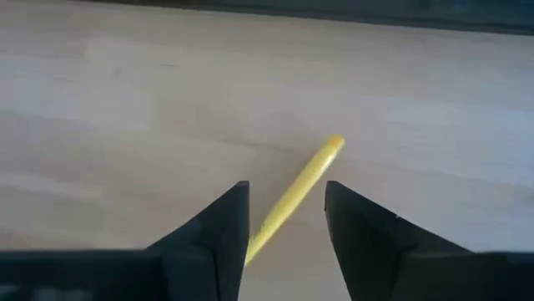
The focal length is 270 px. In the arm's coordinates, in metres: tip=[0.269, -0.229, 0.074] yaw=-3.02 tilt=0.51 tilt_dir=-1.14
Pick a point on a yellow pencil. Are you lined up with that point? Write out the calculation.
Yellow pencil: at (294, 198)
Spot straight below the gripper: (300, 192)
Gap right in the picture ≈ -0.004 m
Gap up in the picture ≈ -0.003 m
Picture right, in the arm's axes = (cos(yaw), sin(yaw)) = (cos(-3.02), sin(-3.02)) = (-0.993, -0.121)
Picture up, in the arm's axes = (-sin(yaw), cos(yaw)) = (0.121, -0.993)
Move = gap right · picture right + gap up · picture up = -0.004 · (-0.993, -0.121) + (-0.003) · (0.121, -0.993) = (0.004, 0.003) m
Target = tip + move = (0.269, -0.229) + (0.004, 0.003) = (0.273, -0.226) m
Length of the move = √(0.004² + 0.003²) = 0.005 m
Lined up (within 0.02 m)? 0.005 < 0.02, so yes
